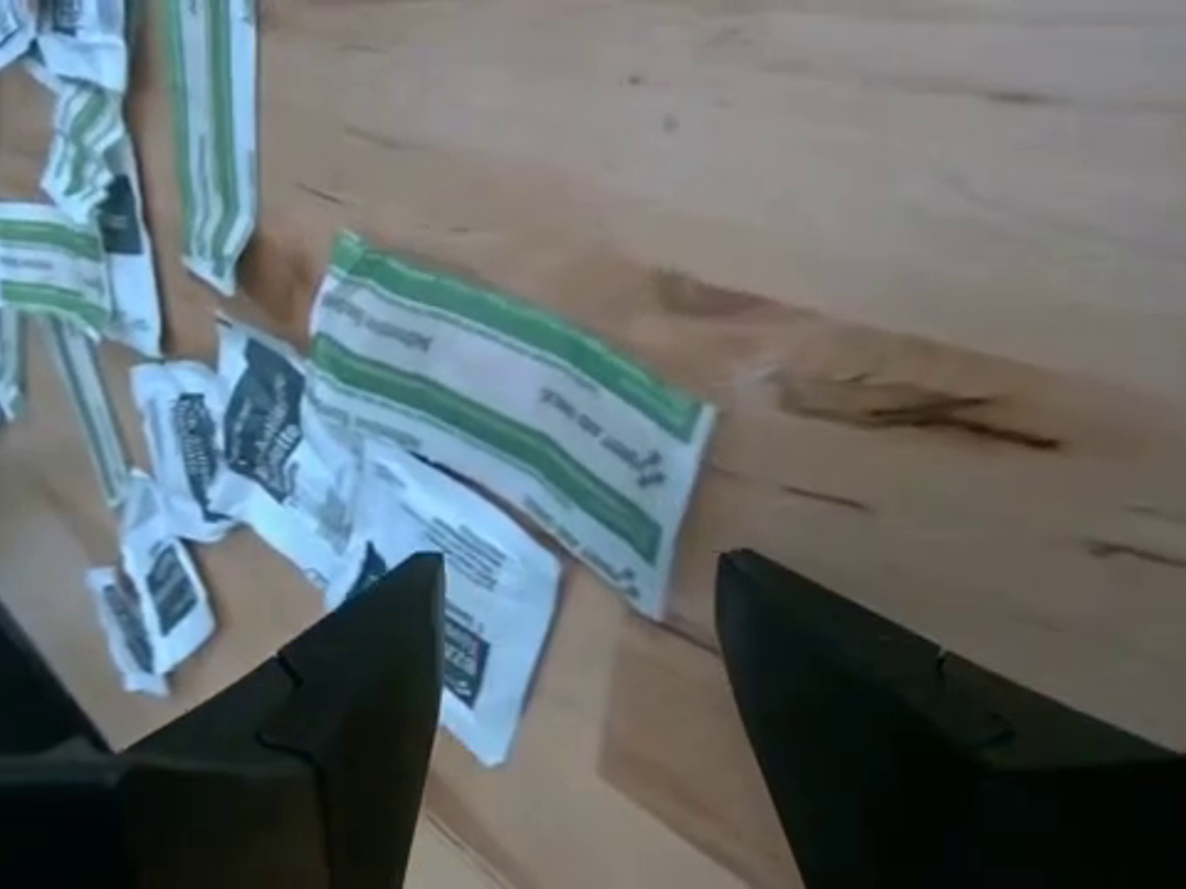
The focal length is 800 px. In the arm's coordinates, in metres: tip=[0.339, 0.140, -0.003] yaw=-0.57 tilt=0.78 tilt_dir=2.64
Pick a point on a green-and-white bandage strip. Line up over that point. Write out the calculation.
Green-and-white bandage strip: at (216, 151)
Going straight down, the gripper lands at: (623, 562)
Offset right in the picture ≈ -0.104 m
Offset up in the picture ≈ 0.051 m
Picture right, in the arm's axes = (cos(yaw), sin(yaw)) = (cos(-0.57), sin(-0.57)) = (0.842, -0.540)
Picture up, in the arm's axes = (-sin(yaw), cos(yaw)) = (0.540, 0.842)
Move = offset right * picture right + offset up * picture up = -0.104 * (0.842, -0.540) + 0.051 * (0.540, 0.842) = (-0.060, 0.099) m
Goal = tip + move = (0.339, 0.140) + (-0.060, 0.099) = (0.279, 0.239) m
Length of the move = sqrt((-0.060)^2 + 0.099^2) = 0.116 m
Lined up to begin with (within 0.02 m)? 0.116 >= 0.02, so no
